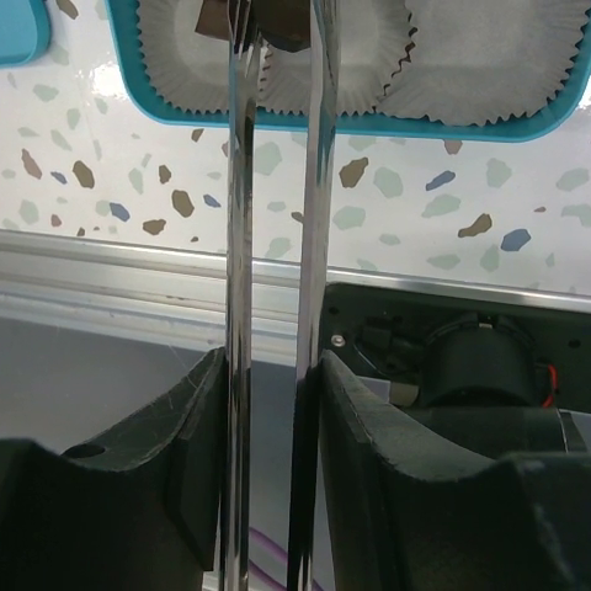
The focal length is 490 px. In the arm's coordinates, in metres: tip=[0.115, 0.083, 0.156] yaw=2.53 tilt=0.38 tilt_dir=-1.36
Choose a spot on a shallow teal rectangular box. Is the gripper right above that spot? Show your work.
Shallow teal rectangular box: pixel (522, 128)
Going straight down, the gripper lands at: (353, 182)
Offset right in the picture ≈ 0.070 m
Offset up in the picture ≈ 0.048 m
Picture right, in the arm's axes = (cos(yaw), sin(yaw)) = (cos(2.53), sin(2.53)) = (-0.819, 0.574)
Picture up, in the arm's axes = (-sin(yaw), cos(yaw)) = (-0.574, -0.819)
Move = offset right × picture right + offset up × picture up = 0.070 × (-0.819, 0.574) + 0.048 × (-0.574, -0.819) = (-0.085, 0.001) m
Goal = tip + move = (0.115, 0.083) + (-0.085, 0.001) = (0.030, 0.084) m
Length of the move = √((-0.085)² + 0.001²) = 0.085 m
Lined up (within 0.02 m)? 0.085 ≥ 0.02, so no
